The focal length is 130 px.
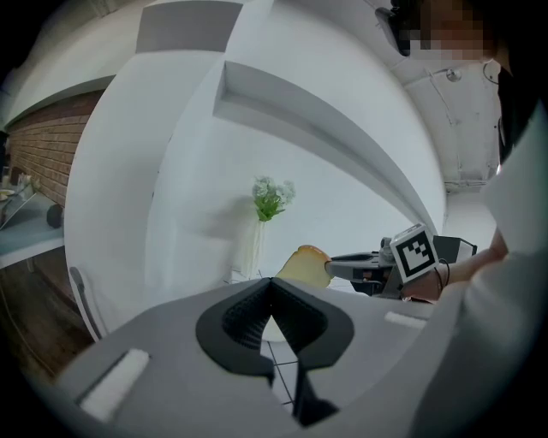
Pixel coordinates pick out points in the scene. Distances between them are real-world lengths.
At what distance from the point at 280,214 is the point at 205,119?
485 millimetres

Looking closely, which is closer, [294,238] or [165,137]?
[165,137]

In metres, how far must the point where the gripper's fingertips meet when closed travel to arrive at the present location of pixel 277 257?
0.470

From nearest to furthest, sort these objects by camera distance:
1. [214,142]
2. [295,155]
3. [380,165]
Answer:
1. [214,142]
2. [295,155]
3. [380,165]

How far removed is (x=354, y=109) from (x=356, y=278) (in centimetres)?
71.7

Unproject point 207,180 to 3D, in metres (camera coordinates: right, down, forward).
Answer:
(-0.247, -0.137, 0.448)

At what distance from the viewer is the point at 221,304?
0.211 ft

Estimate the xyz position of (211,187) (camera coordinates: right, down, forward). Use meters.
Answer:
(-0.234, -0.111, 0.454)

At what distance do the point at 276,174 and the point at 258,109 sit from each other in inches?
12.19

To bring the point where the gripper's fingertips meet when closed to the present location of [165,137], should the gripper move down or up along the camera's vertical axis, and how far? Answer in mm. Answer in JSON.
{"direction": "up", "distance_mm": 245}

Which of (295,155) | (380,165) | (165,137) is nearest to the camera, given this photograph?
(165,137)

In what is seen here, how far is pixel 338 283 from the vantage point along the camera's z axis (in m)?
0.563

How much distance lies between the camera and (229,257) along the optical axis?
1.627 feet

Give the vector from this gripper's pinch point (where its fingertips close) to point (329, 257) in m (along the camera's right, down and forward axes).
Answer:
(0.113, 0.035, 0.150)

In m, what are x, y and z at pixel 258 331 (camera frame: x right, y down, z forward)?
(-0.012, 0.090, 0.081)

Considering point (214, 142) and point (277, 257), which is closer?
point (214, 142)

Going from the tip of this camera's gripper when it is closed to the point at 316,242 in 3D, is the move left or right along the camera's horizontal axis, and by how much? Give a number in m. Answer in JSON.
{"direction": "right", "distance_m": 0.206}

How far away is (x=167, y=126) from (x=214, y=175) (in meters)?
0.243

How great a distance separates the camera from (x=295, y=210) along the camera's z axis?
564mm

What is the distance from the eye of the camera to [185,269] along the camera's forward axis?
44.5 centimetres

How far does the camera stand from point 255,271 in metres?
0.458

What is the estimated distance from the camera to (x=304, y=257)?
0.281m

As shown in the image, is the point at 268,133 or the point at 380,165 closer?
the point at 268,133

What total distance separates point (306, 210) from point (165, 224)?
0.546 meters

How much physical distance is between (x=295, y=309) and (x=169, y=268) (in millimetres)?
563

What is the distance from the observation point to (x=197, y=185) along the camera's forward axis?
43.7 cm

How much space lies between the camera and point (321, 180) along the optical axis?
588 mm
